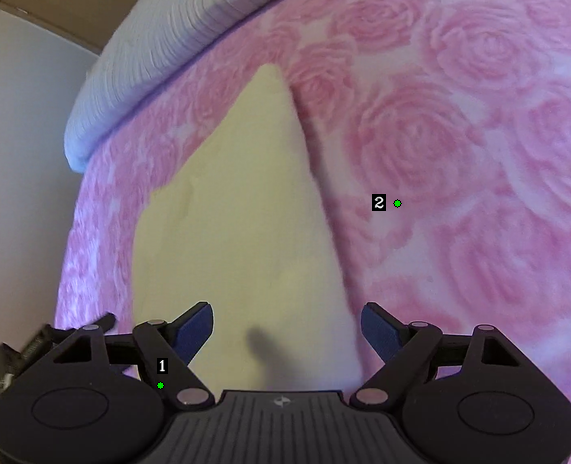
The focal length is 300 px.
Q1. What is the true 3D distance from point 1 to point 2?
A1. About 0.208 metres.

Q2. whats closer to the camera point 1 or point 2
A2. point 1

